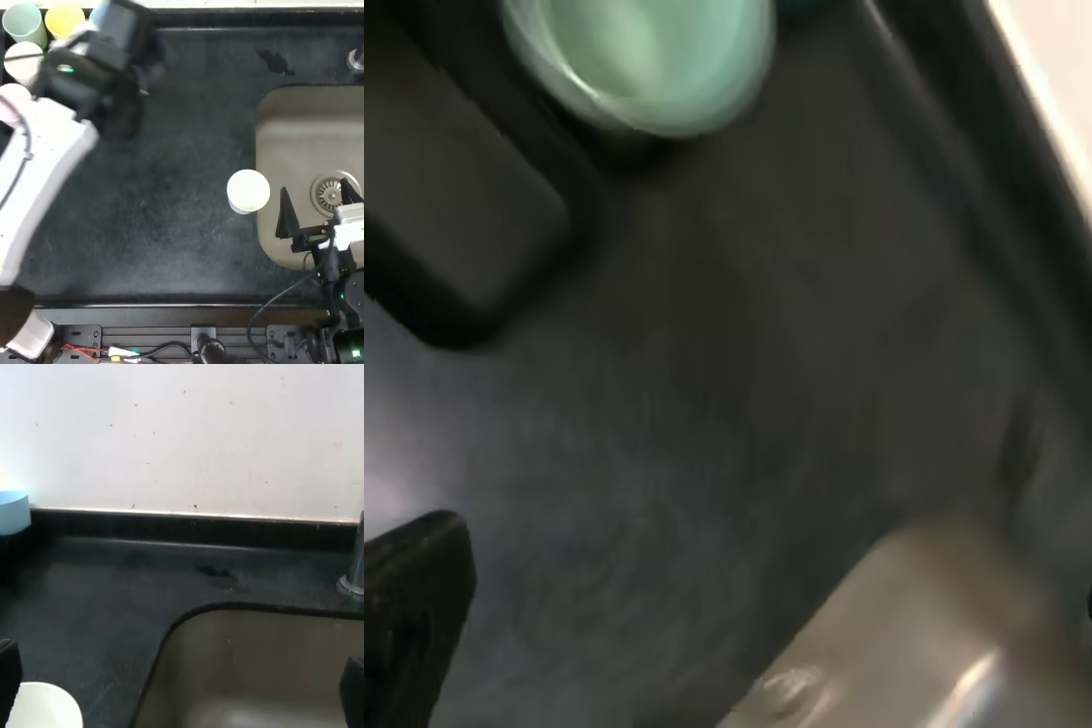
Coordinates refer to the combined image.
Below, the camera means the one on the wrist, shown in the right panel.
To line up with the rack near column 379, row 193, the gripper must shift left.
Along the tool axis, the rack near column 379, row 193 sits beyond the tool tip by 17.3 cm.
